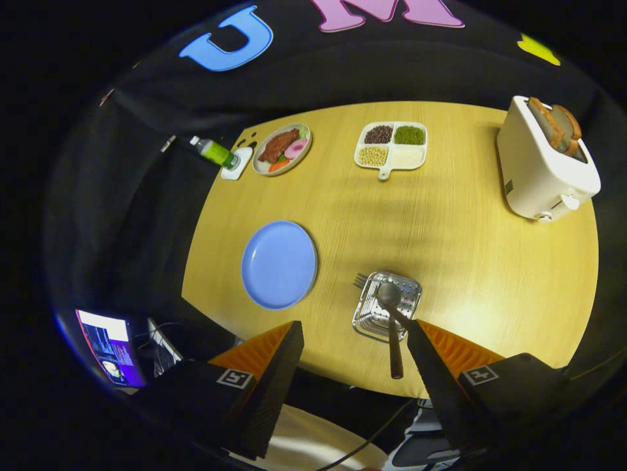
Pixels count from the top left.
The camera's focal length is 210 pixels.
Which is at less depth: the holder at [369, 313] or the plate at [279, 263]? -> holder
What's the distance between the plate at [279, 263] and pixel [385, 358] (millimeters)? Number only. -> 308
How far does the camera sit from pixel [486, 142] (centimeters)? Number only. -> 30.0
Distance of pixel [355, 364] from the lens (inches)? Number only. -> 12.7
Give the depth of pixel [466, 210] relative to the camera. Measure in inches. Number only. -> 11.8
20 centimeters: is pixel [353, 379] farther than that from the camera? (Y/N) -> Y.
